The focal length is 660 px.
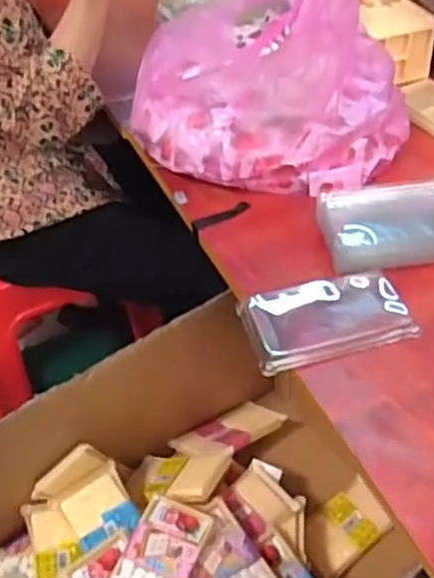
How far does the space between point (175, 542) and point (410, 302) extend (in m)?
0.328

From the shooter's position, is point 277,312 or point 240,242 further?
point 240,242

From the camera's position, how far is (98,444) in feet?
2.448

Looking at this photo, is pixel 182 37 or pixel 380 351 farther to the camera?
pixel 182 37

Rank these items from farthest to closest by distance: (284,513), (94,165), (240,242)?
(94,165)
(284,513)
(240,242)

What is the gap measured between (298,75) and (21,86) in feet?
1.057

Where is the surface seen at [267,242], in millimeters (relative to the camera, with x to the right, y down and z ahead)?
(49, -45, 642)

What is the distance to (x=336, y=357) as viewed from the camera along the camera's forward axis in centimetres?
53.0

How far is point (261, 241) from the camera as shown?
642mm

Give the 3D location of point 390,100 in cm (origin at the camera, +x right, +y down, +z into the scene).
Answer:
(18.4, -20.0, 69.1)

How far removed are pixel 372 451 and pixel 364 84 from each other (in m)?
0.405

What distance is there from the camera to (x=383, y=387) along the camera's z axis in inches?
20.10

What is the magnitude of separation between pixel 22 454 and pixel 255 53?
0.504 m

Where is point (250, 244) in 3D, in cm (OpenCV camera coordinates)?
(3.3, -4.3, 64.1)

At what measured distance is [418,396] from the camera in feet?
1.653

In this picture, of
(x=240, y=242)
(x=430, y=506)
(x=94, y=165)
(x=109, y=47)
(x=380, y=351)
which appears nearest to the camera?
(x=430, y=506)

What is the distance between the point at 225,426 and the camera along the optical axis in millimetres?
867

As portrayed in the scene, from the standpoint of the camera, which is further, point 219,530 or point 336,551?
point 336,551

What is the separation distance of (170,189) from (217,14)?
0.699ft

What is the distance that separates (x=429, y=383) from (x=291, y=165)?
262 mm

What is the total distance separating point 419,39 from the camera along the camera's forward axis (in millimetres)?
814

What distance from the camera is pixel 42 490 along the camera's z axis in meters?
0.722

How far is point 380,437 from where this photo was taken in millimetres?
477
